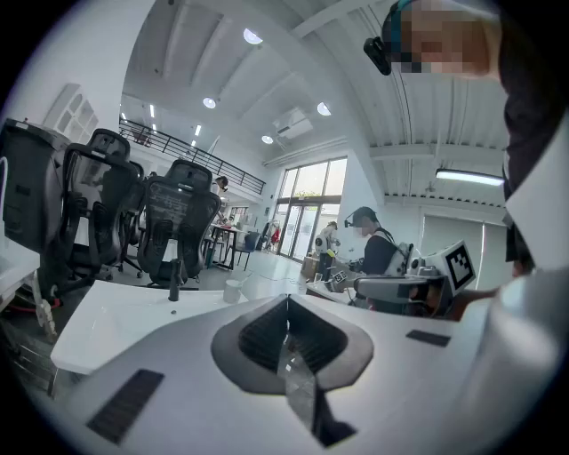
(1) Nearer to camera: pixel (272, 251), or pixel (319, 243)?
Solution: pixel (319, 243)
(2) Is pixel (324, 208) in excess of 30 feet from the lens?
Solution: no
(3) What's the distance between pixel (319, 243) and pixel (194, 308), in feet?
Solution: 8.9 feet
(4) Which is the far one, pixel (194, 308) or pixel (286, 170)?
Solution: pixel (286, 170)
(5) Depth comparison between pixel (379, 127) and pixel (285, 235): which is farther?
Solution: pixel (285, 235)
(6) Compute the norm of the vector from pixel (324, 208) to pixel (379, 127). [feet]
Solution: 11.8 feet
